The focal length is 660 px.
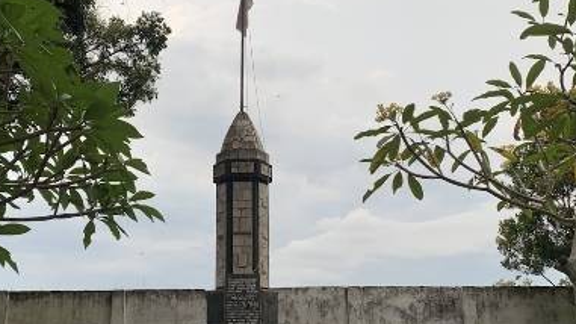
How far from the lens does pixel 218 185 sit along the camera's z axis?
13192 millimetres

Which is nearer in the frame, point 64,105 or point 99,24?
point 64,105

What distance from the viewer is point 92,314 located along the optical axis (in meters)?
16.6

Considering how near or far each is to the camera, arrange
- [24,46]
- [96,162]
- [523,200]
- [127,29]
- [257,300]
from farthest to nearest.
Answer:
[127,29] > [257,300] > [523,200] > [96,162] > [24,46]

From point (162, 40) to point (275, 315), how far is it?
21.7 feet

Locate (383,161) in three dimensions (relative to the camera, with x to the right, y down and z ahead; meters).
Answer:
(0.58, 0.00, 4.11)

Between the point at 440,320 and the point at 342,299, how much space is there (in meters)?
2.54

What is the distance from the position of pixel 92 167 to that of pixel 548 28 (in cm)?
242

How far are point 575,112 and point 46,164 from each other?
2783 mm

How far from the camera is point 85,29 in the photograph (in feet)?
47.4

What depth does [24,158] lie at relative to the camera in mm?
3681

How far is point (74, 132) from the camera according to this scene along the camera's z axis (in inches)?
117

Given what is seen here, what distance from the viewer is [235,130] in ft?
44.2

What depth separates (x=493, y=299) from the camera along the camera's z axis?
17.3 meters

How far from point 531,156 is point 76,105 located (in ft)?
8.85

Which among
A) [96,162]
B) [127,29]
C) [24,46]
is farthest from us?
[127,29]

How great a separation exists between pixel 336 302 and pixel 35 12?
15.1 metres

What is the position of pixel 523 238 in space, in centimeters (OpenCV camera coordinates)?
(644, 210, 1847)

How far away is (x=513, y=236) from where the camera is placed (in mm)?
18910

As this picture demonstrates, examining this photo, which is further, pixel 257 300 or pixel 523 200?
pixel 257 300

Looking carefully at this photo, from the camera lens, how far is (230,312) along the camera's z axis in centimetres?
1217

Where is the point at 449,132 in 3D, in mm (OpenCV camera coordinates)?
(868, -157, 3622)

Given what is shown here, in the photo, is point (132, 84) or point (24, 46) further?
point (132, 84)
